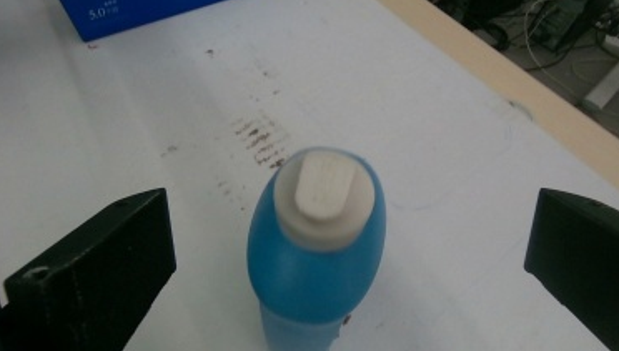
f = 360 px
depth of the surface at <255, 74>: 16 inches
depth of the surface at <363, 72>: 17 inches
depth of the surface at <158, 84>: 16 inches
depth of the surface at <162, 32>: 18 inches
depth of the surface at <108, 281>: 3 inches
